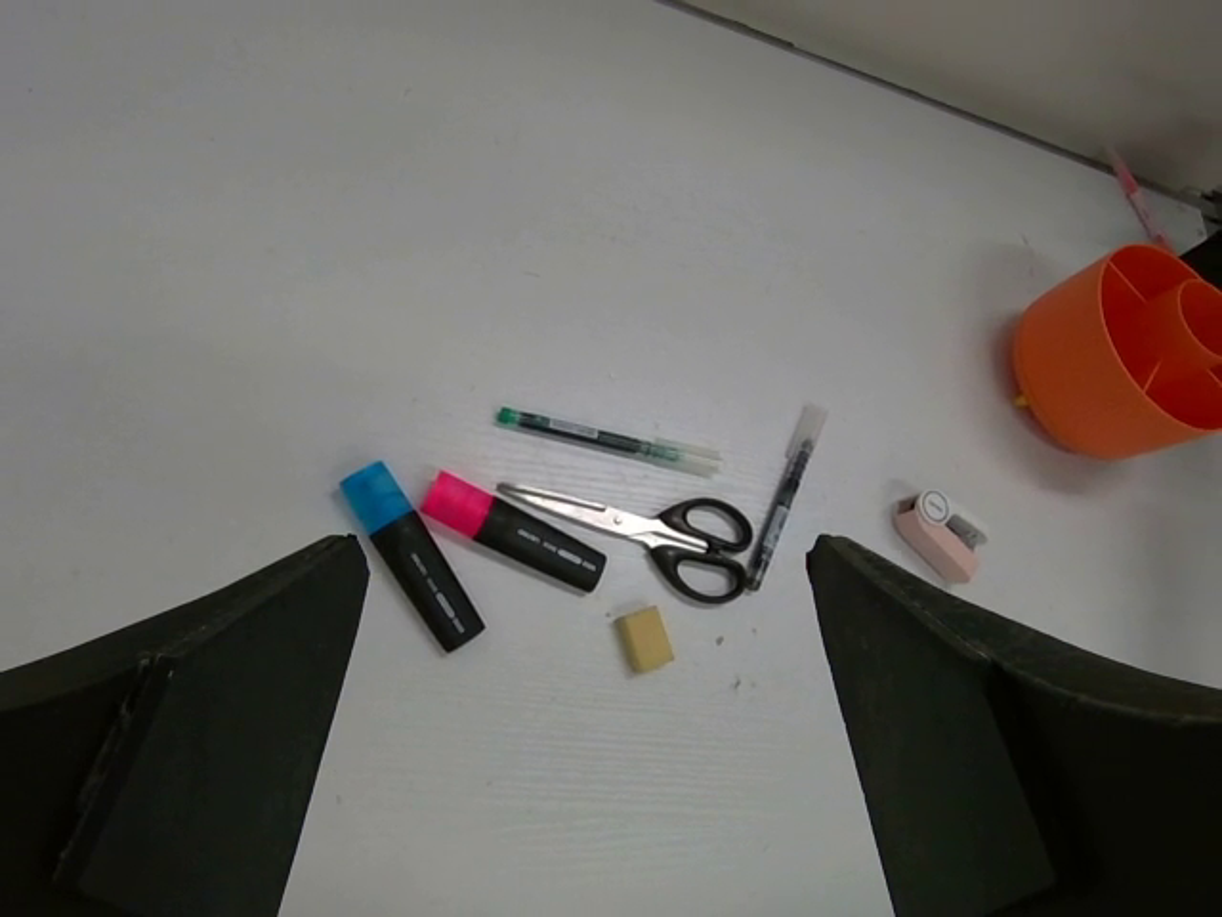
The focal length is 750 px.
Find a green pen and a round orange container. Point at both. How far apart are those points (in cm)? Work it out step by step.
Green pen: pixel (663, 453), depth ≈ 45.9 cm
Round orange container: pixel (1117, 348), depth ≈ 53.8 cm
Offset in the image plane ≈ 34.5 cm
Depth offset = 53.8 - 45.9 = 7.9 cm
Distance = √(offset in the image plane² + depth offset²) = √(34.5² + 7.9²) = 35.4 cm
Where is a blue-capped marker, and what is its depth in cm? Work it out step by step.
Position in the image: (396, 530)
Edge pixels: (359, 471), (466, 641)
Size in the image = √((466 - 359)² + (641 - 471)²) = 201 px
Real size ≈ 10.2 cm
Depth = focal length · real size / size in the image = 750 · 10.2 / 201 = 38.1 cm
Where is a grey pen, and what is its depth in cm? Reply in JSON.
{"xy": [808, 430], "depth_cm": 50.7}
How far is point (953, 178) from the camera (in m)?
0.645
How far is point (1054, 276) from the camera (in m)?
0.654
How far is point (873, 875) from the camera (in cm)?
42.9
